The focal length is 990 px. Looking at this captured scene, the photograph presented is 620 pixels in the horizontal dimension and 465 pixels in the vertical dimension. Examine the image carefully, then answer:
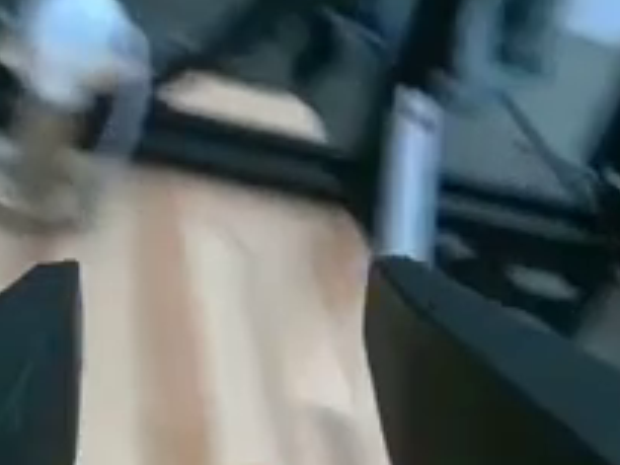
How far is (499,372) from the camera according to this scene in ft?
0.270

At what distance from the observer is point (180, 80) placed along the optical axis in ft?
2.368

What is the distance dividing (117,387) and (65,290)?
0.441 meters

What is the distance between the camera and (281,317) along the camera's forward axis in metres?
0.630

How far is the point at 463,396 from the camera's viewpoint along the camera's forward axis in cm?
8.8

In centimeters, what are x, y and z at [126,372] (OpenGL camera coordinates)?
(-10.1, -7.5, -53.4)

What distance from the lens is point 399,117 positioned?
0.733 metres

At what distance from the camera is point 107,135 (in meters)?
0.672

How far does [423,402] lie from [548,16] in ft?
7.588

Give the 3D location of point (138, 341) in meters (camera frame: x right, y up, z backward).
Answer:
(-0.099, -0.062, -0.560)

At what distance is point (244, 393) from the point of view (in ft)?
1.828

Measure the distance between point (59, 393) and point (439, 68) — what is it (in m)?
0.662

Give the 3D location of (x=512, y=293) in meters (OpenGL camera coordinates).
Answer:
(0.158, -0.047, -0.846)

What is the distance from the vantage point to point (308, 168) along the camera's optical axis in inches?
30.82

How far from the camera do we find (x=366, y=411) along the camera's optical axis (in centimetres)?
58.6
